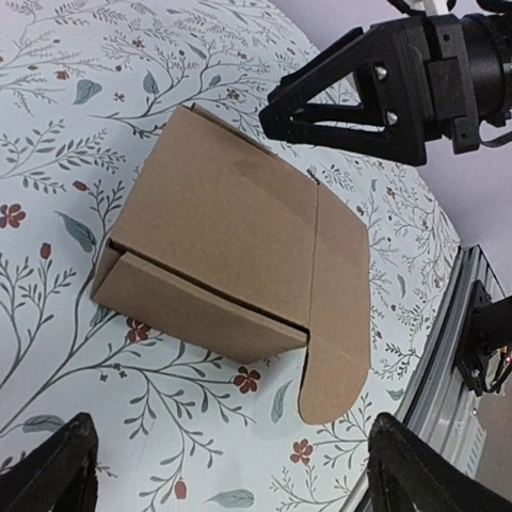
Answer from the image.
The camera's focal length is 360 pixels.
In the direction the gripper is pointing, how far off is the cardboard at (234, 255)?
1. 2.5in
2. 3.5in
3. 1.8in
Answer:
2
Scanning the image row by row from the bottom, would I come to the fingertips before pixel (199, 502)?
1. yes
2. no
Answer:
2
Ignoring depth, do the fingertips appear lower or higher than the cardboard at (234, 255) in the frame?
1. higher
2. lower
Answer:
2
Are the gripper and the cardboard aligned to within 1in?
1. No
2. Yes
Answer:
2
